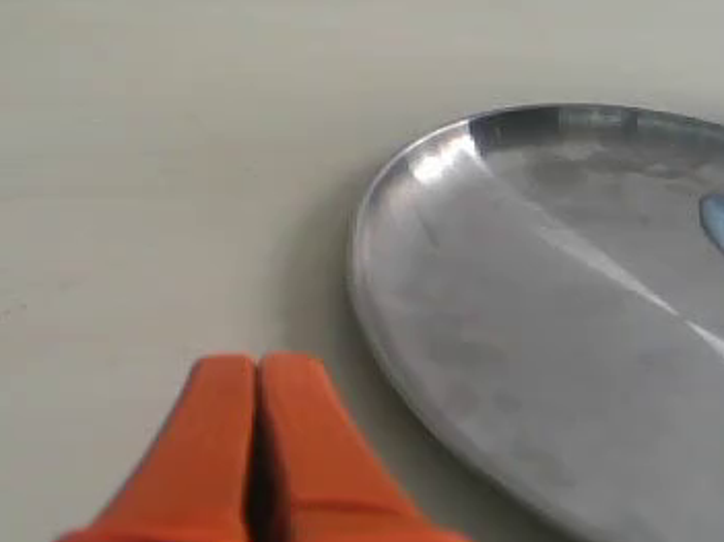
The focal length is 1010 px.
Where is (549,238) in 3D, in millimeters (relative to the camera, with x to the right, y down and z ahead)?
(75, -14, 420)

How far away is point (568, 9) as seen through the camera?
59.2cm

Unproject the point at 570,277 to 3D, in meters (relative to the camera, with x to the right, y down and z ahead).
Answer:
(0.079, 0.002, 0.403)

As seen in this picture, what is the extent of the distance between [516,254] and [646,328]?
54 millimetres

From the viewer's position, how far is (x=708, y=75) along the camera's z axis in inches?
21.67

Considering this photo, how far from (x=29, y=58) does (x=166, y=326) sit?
19.6 cm

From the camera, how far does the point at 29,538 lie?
0.940ft

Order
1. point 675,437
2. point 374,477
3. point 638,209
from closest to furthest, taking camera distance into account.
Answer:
point 374,477 → point 675,437 → point 638,209

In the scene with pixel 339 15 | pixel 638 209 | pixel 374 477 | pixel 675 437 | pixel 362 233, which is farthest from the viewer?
pixel 339 15

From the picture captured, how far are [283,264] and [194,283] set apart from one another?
36 mm

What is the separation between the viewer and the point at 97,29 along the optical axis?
50.7cm

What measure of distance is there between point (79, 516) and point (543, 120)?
0.907 feet

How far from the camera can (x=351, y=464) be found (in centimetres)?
9.4

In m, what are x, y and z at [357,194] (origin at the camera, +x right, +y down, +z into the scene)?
(-0.002, -0.032, 0.430)

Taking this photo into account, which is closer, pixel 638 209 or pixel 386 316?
pixel 386 316

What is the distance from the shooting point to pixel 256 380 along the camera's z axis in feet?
0.355

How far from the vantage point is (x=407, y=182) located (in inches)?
16.74

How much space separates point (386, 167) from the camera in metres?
0.422

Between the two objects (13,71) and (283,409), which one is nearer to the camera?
(283,409)

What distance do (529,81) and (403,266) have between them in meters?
0.179

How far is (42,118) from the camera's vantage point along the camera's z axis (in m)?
0.440

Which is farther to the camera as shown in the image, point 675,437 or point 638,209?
point 638,209

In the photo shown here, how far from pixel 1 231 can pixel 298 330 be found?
0.400 feet
